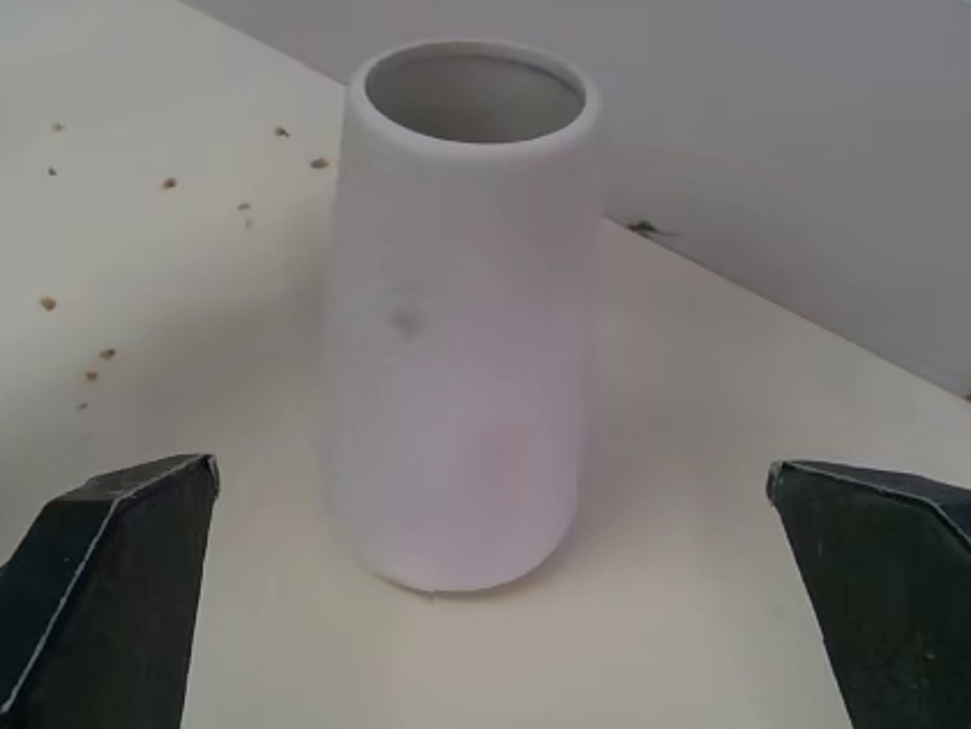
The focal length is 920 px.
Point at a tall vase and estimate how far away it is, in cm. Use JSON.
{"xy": [471, 188], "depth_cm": 18.5}
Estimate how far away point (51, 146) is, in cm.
43.5
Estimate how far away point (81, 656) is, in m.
0.066
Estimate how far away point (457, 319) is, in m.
0.204
